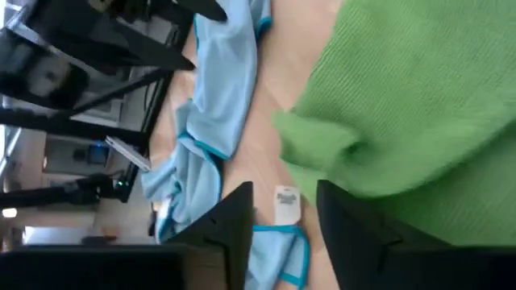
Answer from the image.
Prompt: In the gripper's frame, what is the left/right and up/down move toward the small white tag? No need to be exact.
Response: right by 1 centimeter, then down by 7 centimeters

Prompt: Depth reading at the small white tag? No need to be exact.
Response: 22 centimeters

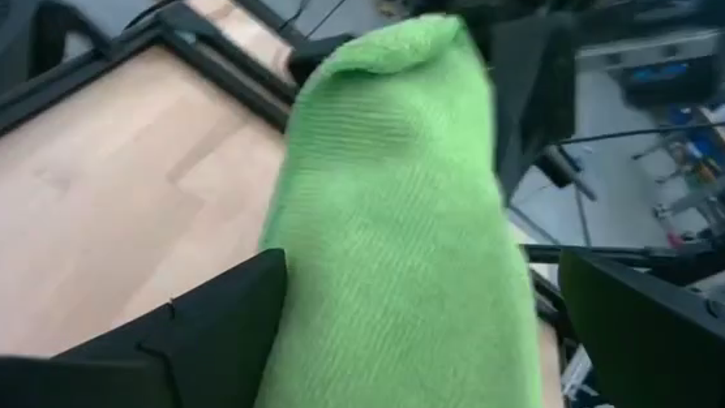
Prompt: Depth reading at the towel located at [397, 218]? No need to be exact.
Response: 10 centimeters

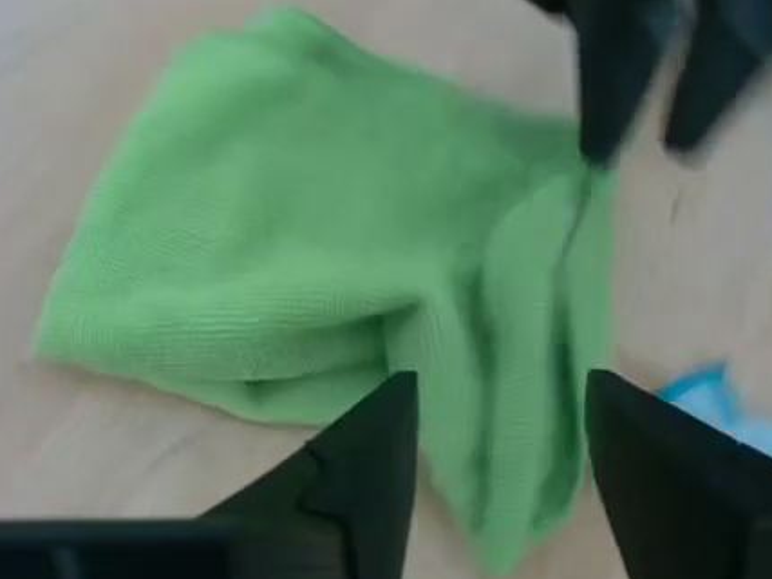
Prompt: Depth reading at the green towel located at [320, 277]? No need to be exact.
Response: 19 centimeters

